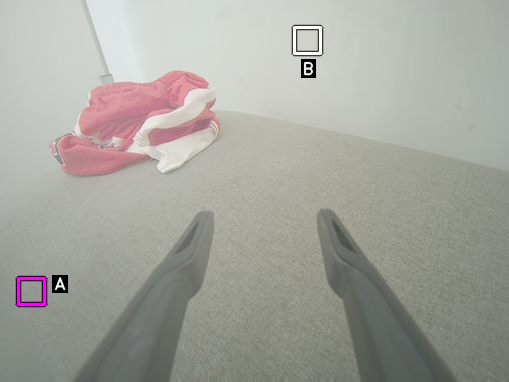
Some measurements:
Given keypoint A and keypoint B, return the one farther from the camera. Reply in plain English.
keypoint B

